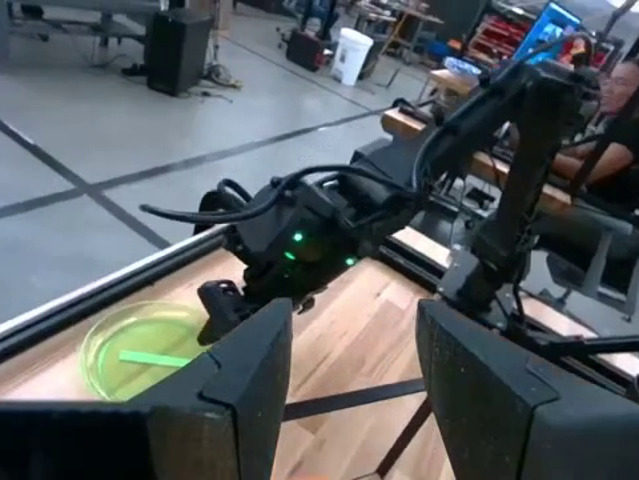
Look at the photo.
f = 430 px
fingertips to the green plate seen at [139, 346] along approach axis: 0.31 m
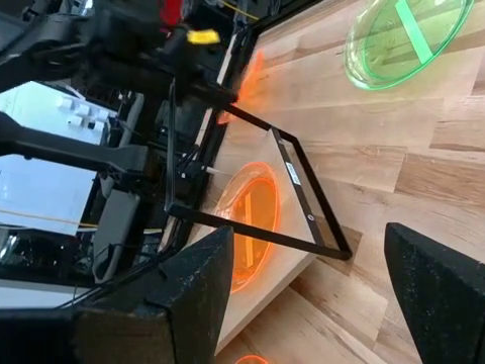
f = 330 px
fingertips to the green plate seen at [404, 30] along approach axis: 0.29 m
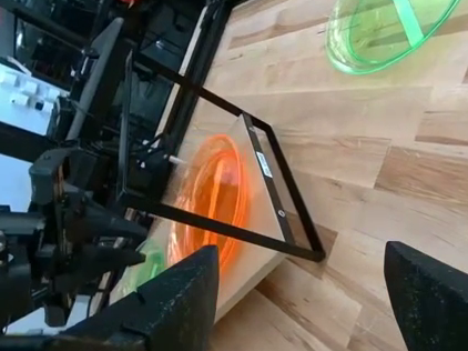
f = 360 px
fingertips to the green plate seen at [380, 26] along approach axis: 0.29 m
